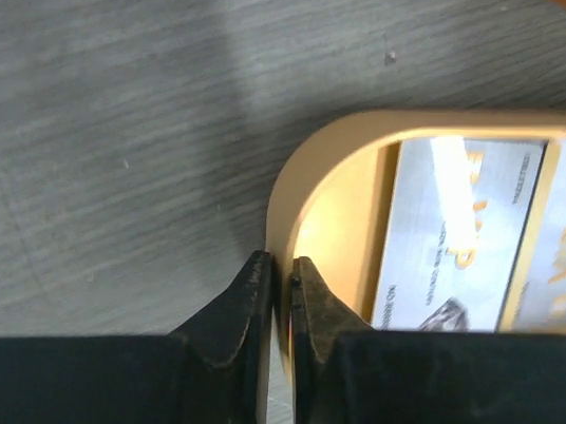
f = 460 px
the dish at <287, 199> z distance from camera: 5 inches
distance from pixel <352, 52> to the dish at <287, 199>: 2 inches
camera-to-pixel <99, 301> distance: 6 inches
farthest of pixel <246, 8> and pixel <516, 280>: pixel <516, 280>
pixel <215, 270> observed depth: 7 inches
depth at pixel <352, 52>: 6 inches
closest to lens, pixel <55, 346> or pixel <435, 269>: pixel <55, 346>
